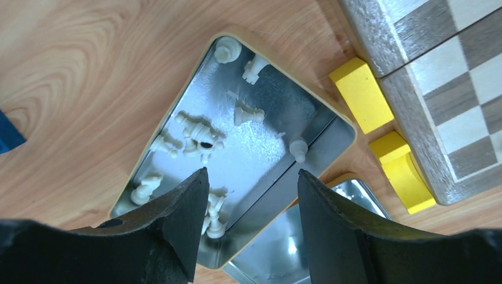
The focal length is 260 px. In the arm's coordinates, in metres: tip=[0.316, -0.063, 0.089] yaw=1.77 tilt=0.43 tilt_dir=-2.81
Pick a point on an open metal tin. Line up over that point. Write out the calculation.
Open metal tin: pixel (269, 148)
Where the gripper would land: (259, 123)
Error right in the picture: about 0.009 m
Error up in the picture: about -0.026 m
Picture right, in the arm's axes = (cos(yaw), sin(yaw)) = (cos(1.77), sin(1.77)) = (-0.198, 0.980)
Picture up, in the arm's axes = (-sin(yaw), cos(yaw)) = (-0.980, -0.198)
Move = error right * picture right + error up * picture up = 0.009 * (-0.198, 0.980) + (-0.026) * (-0.980, -0.198) = (0.024, 0.014) m
New position = tip + move = (0.316, -0.063) + (0.024, 0.014) = (0.340, -0.049) m
Length of the move = sqrt(0.024^2 + 0.014^2) = 0.028 m
Already lined up (within 0.02 m)? 0.028 >= 0.02, so no
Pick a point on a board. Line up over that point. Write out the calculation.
Board: pixel (450, 77)
Where the gripper would land: (259, 123)
Error right in the picture: about 0.131 m
Error up in the picture: about 0.047 m
Picture right, in the arm's axes = (cos(yaw), sin(yaw)) = (cos(1.77), sin(1.77)) = (-0.198, 0.980)
Picture up, in the arm's axes = (-sin(yaw), cos(yaw)) = (-0.980, -0.198)
Move = error right * picture right + error up * picture up = 0.131 * (-0.198, 0.980) + 0.047 * (-0.980, -0.198) = (-0.072, 0.119) m
New position = tip + move = (0.316, -0.063) + (-0.072, 0.119) = (0.244, 0.056) m
Length of the move = sqrt((-0.072)^2 + 0.119^2) = 0.139 m
Already lined up (within 0.02 m)? 0.139 >= 0.02, so no
